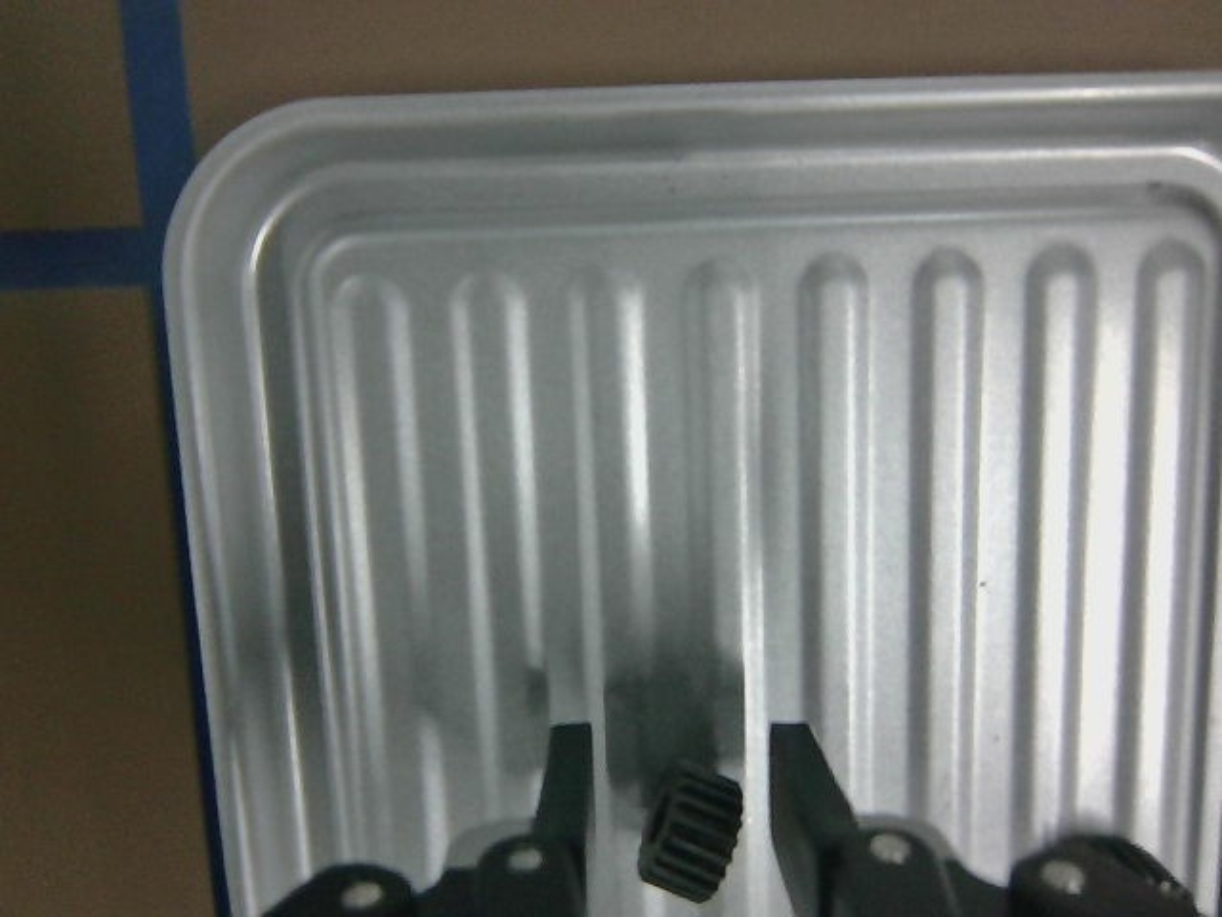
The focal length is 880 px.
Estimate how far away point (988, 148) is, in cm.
15.2
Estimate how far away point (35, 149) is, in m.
0.148
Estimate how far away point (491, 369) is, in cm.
15.4
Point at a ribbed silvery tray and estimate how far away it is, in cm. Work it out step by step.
Pixel: (680, 419)
Opposite edges: (691, 86), (705, 757)
Size in the image = sqrt((705 - 691)**2 + (757 - 86)**2) = 671 px
True size ~ 11.8 cm
Depth = focal length * true size / size in the image = 880 * 11.8 / 671 = 15.5 cm
